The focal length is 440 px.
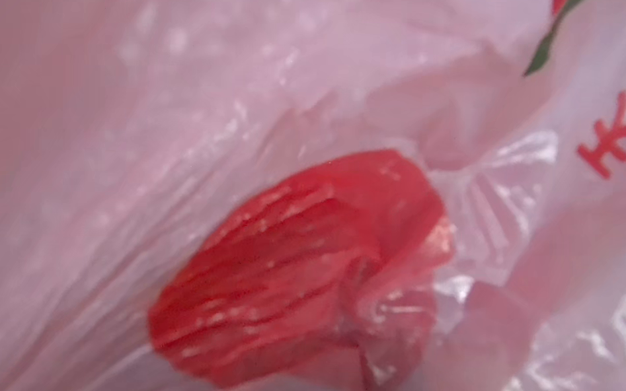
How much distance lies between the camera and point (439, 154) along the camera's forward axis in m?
0.10

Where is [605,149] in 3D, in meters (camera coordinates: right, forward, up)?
(0.060, 0.104, 0.008)

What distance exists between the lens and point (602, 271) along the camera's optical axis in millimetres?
98

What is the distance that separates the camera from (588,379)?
9.6 centimetres

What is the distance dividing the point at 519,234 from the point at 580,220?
0.043 feet

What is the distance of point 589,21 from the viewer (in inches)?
4.19

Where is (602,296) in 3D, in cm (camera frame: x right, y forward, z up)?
(5.8, 9.7, -2.0)

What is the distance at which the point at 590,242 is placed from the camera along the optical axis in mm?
99

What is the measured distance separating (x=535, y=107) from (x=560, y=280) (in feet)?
0.11

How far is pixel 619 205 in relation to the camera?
10.2 centimetres

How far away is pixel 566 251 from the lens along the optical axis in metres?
0.10

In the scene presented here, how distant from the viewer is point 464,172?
3.76 inches

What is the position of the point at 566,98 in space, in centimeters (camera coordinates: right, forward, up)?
(5.1, 10.2, 1.8)

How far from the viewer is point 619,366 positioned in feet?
0.32
